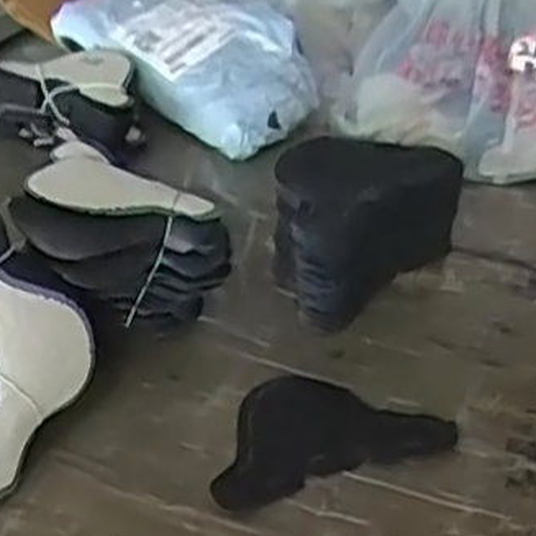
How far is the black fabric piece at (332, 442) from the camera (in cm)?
53.8
